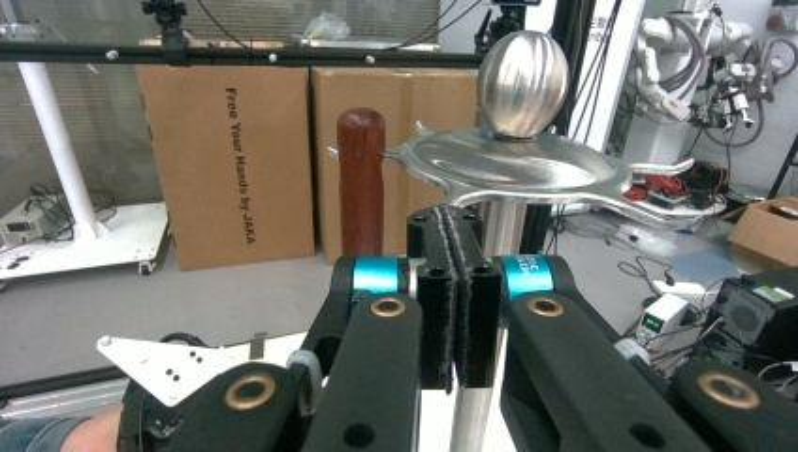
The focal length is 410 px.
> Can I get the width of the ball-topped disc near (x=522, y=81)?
Close to 3.0 cm.
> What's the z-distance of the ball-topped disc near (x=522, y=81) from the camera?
Roughly 14.0 cm.
